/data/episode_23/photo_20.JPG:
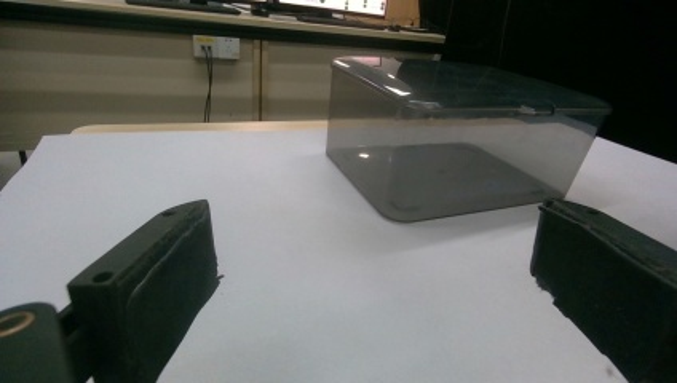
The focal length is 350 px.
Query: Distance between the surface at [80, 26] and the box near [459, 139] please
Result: 137.9 centimeters.
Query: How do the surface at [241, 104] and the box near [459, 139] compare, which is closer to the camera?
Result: The box near [459, 139].
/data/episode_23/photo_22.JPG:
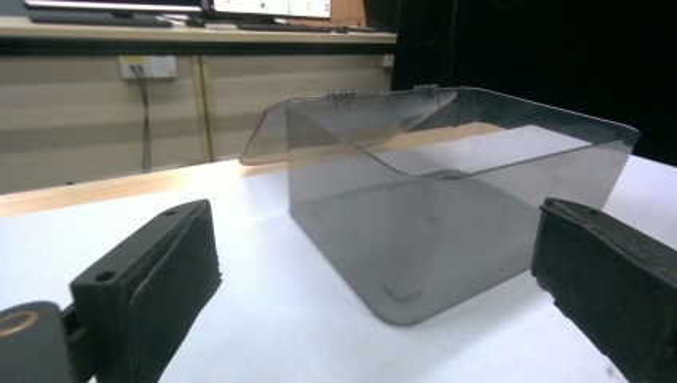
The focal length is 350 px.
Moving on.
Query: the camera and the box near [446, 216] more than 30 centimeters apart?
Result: No.
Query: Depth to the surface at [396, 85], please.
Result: 142.0 centimeters.
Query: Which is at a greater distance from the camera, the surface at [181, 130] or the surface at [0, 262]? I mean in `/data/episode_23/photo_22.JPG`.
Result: The surface at [181, 130].
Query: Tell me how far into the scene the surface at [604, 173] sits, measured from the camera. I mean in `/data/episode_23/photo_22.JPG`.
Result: 25.1 centimeters.
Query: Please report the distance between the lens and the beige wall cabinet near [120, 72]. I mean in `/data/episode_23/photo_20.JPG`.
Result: 124.1 centimeters.
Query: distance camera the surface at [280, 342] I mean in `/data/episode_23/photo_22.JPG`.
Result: 19.1 centimeters.
